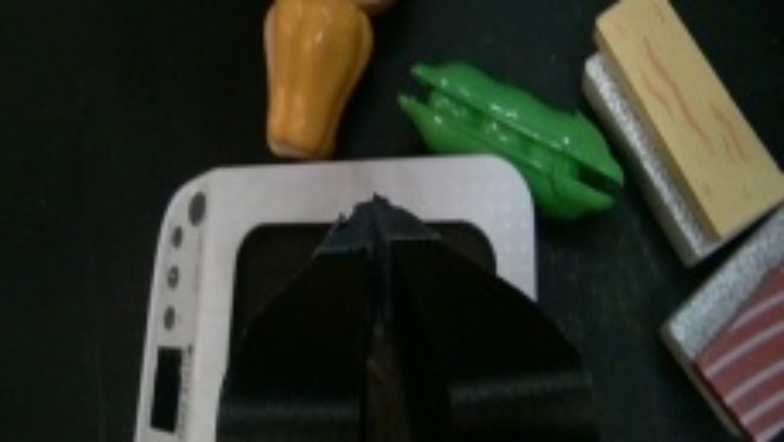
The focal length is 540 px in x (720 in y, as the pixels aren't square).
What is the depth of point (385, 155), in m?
0.264
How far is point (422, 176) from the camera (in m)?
0.232
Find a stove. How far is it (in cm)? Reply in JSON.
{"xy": [203, 279], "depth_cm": 26.2}
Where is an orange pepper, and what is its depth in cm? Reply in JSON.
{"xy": [316, 66], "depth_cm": 24.9}
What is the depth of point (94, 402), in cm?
30.1
